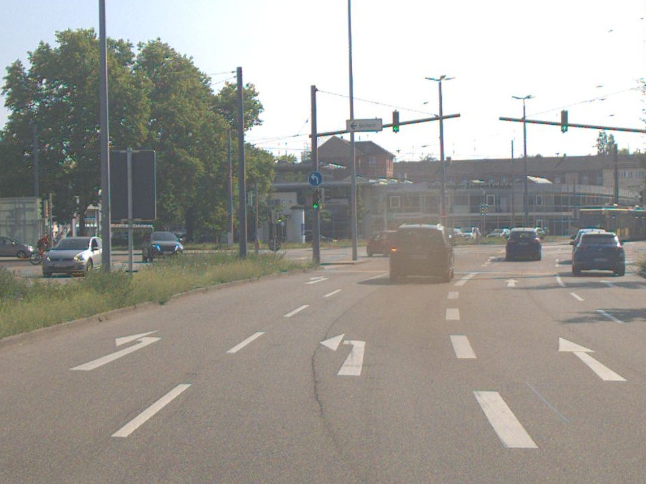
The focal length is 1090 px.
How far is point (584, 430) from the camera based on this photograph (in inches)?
343

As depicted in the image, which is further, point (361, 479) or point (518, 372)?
point (518, 372)

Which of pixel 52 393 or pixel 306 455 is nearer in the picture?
pixel 306 455

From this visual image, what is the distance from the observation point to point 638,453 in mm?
7769

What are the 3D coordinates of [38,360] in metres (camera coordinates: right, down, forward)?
(-3.44, 1.36, 13.10)

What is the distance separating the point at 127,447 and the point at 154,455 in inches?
12.3

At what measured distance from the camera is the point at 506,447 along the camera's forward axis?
26.2ft

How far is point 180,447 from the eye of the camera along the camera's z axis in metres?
7.71

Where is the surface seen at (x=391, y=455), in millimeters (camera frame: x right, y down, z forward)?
(479, 1424, 7661)

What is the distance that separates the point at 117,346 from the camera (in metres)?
14.7

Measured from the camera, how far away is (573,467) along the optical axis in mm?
7312

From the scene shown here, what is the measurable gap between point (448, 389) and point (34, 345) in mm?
6409

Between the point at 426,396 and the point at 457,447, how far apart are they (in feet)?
8.40

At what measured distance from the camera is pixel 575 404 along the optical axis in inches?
396

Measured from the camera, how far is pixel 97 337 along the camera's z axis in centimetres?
1574

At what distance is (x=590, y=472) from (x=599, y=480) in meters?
0.39

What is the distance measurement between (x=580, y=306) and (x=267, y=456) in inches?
659

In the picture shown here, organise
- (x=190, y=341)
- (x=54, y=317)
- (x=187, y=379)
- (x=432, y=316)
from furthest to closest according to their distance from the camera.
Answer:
(x=432, y=316) > (x=54, y=317) > (x=190, y=341) > (x=187, y=379)

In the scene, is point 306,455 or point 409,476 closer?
point 409,476

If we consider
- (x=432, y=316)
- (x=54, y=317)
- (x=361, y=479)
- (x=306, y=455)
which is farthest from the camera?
(x=432, y=316)

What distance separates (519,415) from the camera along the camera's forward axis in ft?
30.9

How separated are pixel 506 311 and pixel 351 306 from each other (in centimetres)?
315

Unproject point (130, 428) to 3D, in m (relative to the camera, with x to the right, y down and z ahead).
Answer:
(-1.48, 1.37, 8.38)
